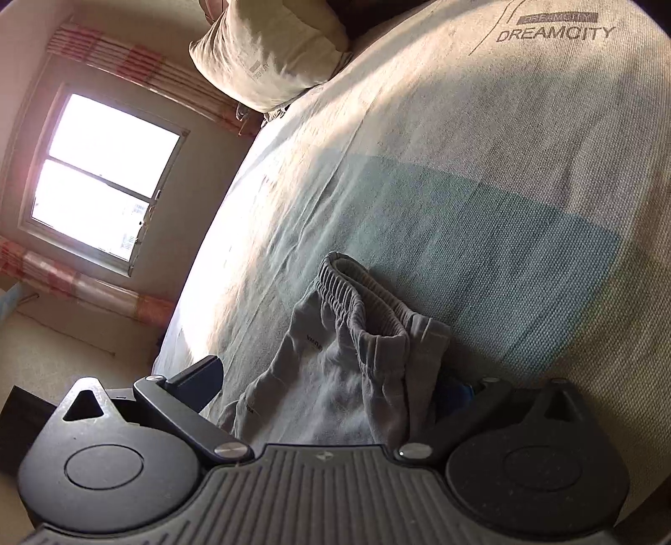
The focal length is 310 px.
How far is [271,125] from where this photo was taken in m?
1.013

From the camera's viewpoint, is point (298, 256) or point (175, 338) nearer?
point (298, 256)

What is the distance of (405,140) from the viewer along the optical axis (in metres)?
0.235

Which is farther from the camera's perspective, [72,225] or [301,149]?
[72,225]

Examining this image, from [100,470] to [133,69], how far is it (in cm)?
267.2

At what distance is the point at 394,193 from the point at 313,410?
163 mm

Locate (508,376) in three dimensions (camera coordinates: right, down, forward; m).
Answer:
(0.084, 0.040, 0.121)

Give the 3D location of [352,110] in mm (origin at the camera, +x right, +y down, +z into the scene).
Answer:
(35, -222, 345)

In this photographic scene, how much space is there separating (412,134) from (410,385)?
20.4cm

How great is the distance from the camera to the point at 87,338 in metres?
2.297

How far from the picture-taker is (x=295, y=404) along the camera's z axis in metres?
0.203

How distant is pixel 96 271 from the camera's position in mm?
2313

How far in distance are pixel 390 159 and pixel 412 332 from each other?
171 millimetres

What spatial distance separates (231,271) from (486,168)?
0.486m

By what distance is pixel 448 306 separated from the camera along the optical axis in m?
0.162

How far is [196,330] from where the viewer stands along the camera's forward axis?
27.02 inches

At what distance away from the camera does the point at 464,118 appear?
0.614ft

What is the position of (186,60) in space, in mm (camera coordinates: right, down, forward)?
(-1053, -1739, 1745)

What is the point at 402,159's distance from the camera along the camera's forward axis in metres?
0.230

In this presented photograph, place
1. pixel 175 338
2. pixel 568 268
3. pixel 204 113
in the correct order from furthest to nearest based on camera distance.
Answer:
1. pixel 204 113
2. pixel 175 338
3. pixel 568 268

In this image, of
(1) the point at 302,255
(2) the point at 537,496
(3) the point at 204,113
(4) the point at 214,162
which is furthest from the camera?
(4) the point at 214,162

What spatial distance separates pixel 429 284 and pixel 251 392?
0.587 ft

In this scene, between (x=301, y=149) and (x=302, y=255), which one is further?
(x=301, y=149)
